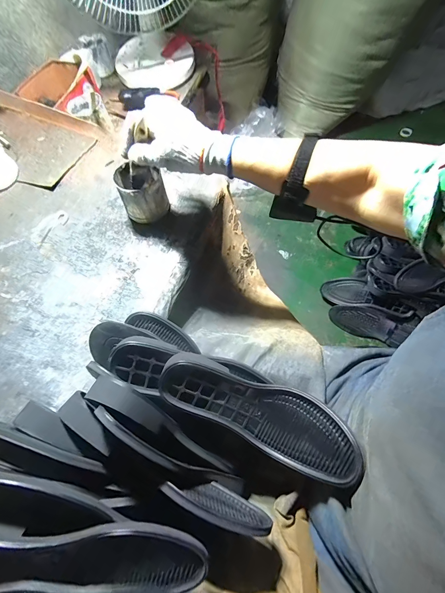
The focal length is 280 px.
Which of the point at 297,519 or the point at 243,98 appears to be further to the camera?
the point at 243,98

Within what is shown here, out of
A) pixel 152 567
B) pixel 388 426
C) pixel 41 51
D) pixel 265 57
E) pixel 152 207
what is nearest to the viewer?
pixel 388 426

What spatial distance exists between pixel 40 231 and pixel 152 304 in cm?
30.4

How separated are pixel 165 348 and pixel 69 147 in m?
0.606

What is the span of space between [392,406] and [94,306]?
457 mm

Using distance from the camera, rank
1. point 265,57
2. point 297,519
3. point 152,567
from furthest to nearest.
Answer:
point 265,57 → point 297,519 → point 152,567

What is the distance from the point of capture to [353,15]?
3.154 ft

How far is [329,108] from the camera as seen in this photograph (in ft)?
4.300

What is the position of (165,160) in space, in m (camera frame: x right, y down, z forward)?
(-0.082, -0.197, 0.400)

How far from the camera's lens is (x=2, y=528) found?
283 mm

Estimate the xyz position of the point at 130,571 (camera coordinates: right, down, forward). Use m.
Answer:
(-0.101, 0.302, 0.302)

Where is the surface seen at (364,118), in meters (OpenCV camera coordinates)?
(0.774, -0.970, 1.506)

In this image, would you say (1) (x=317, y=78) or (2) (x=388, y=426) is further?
(1) (x=317, y=78)

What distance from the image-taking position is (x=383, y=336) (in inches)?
37.94

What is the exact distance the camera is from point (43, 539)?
0.285 meters

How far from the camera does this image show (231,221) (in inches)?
25.06

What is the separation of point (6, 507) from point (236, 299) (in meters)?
0.501

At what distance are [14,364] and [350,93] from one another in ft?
5.145

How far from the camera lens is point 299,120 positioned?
1.425 meters

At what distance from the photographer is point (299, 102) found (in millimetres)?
1340

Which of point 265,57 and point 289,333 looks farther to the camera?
point 265,57

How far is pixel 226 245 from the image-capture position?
652 millimetres

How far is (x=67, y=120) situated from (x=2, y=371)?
0.602 meters
